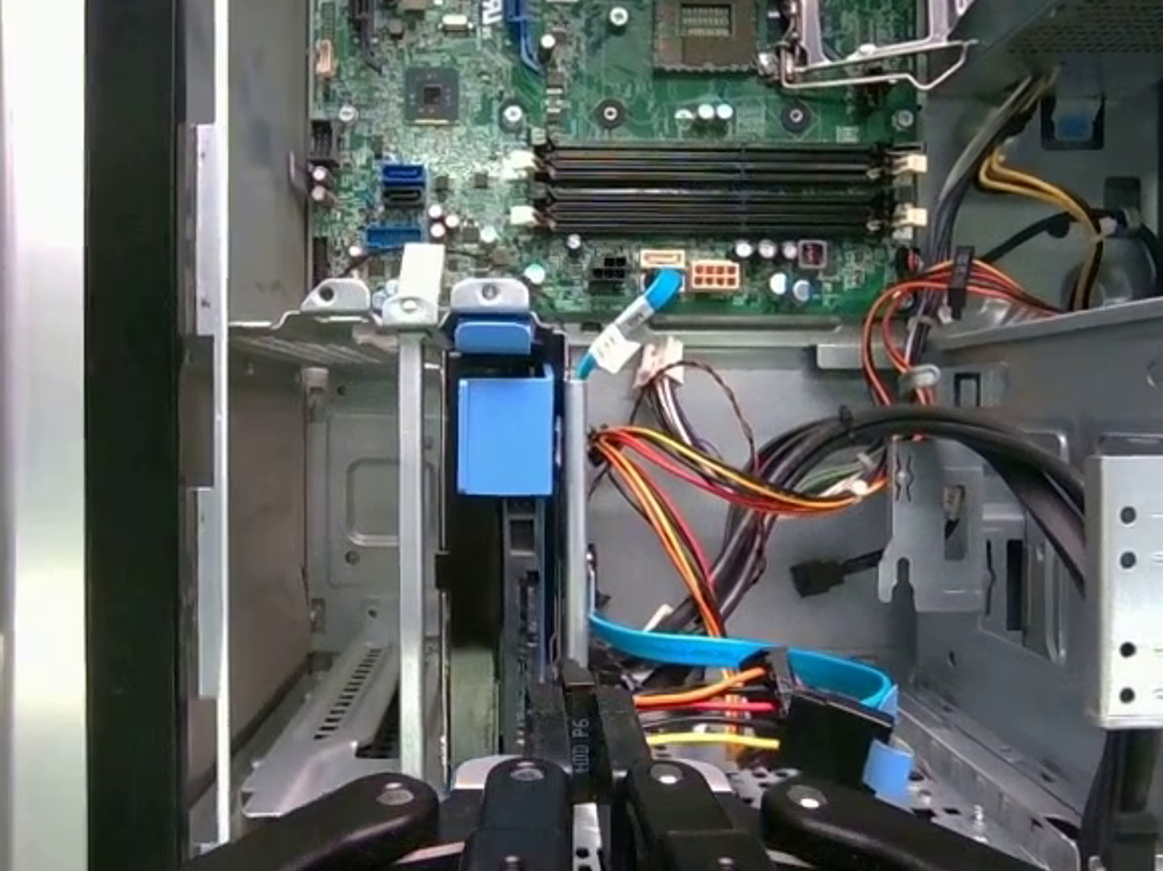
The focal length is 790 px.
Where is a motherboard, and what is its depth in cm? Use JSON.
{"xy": [559, 105], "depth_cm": 32.0}
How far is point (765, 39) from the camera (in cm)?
32.0
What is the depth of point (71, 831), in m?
0.338
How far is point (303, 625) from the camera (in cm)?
31.0
